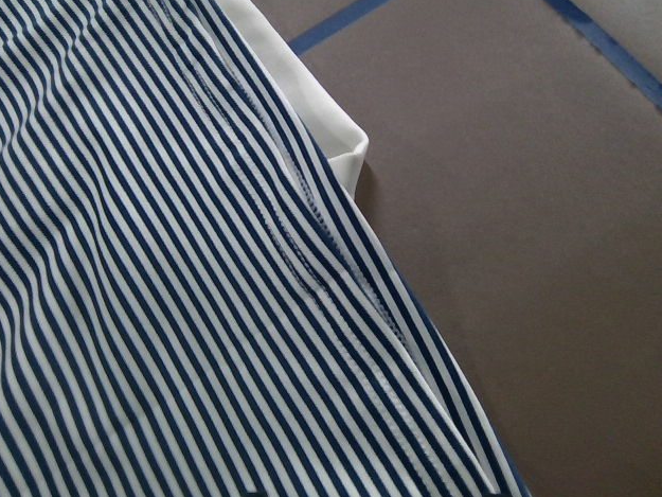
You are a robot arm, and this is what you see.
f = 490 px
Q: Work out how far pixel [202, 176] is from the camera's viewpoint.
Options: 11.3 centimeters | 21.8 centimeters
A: 21.8 centimeters
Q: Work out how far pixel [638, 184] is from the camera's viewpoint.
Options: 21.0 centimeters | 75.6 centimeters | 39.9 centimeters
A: 21.0 centimeters
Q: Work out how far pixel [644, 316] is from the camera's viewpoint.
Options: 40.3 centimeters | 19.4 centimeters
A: 19.4 centimeters
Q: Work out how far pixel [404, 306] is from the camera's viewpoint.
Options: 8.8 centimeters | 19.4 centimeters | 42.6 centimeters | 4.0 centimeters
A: 19.4 centimeters
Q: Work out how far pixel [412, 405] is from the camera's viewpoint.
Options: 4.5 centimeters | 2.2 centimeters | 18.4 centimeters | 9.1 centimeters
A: 18.4 centimeters
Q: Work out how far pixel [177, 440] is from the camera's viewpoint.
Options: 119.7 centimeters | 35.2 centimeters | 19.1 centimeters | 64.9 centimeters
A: 19.1 centimeters
